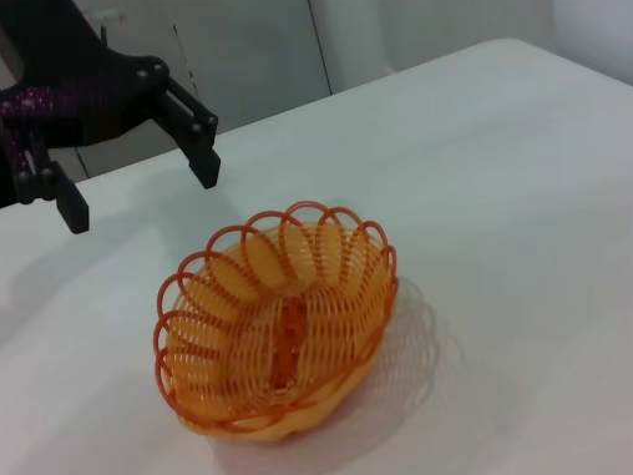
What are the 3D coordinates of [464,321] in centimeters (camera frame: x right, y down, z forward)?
(8.8, 5.0, 45.3)

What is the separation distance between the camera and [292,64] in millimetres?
2066

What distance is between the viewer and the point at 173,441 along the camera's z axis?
1.368 feet

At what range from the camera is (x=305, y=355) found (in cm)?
43.1

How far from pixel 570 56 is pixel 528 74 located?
96 mm

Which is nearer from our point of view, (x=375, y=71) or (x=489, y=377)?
(x=489, y=377)

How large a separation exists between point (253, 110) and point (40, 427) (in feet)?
5.61

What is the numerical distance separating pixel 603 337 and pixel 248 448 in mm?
203

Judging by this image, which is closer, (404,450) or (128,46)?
(404,450)

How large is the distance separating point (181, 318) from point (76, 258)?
202mm

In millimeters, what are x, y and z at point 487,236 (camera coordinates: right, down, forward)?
(118, -1, 520)

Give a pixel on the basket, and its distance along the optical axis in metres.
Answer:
(279, 323), 0.461 metres

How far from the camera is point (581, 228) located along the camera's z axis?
1.666ft

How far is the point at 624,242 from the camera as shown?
486mm

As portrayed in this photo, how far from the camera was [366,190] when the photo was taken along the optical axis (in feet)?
1.99

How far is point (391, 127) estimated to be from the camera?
69.3cm

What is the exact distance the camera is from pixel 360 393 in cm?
42.0

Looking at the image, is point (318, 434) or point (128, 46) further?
point (128, 46)
